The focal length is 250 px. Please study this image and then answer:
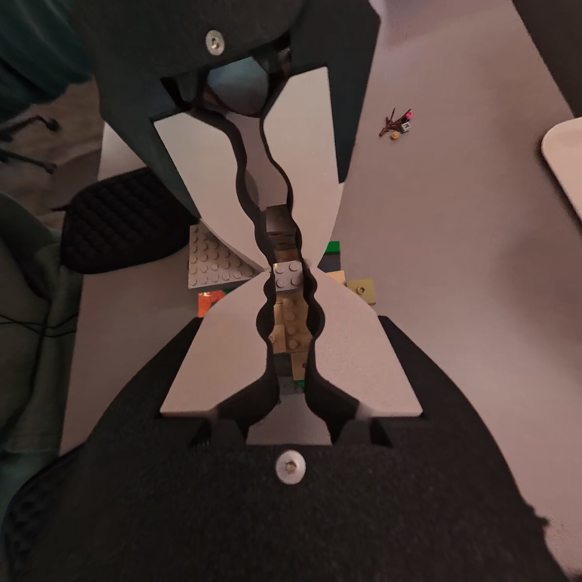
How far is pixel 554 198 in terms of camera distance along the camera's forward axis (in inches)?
8.96

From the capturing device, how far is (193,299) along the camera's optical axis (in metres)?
0.277

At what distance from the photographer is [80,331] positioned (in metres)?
0.297

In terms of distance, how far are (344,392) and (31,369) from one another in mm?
349

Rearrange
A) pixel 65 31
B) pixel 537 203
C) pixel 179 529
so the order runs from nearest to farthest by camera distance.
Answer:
pixel 179 529, pixel 65 31, pixel 537 203

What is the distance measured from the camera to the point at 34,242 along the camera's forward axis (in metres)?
0.306

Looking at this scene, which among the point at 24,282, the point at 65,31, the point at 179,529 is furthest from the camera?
the point at 24,282

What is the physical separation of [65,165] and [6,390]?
0.402 m

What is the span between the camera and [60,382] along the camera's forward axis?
28.0cm

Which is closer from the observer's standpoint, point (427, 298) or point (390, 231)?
point (427, 298)

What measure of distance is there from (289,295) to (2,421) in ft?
1.031

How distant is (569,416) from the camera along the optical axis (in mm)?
186

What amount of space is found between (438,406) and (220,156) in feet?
0.375

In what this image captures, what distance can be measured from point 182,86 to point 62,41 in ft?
0.682

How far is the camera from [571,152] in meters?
0.231

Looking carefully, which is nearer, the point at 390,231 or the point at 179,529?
the point at 179,529

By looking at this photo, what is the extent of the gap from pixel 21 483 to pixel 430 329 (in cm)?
44.2

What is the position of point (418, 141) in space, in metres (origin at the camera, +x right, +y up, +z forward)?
(0.138, 0.162, 0.271)

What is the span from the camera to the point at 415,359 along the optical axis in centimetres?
7.7

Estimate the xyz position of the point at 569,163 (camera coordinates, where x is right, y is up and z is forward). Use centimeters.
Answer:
(25.4, 11.6, 22.8)

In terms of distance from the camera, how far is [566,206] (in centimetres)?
22.4

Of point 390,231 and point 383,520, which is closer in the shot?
point 383,520

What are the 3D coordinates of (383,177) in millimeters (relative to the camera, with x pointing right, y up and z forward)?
(99, 121, 268)
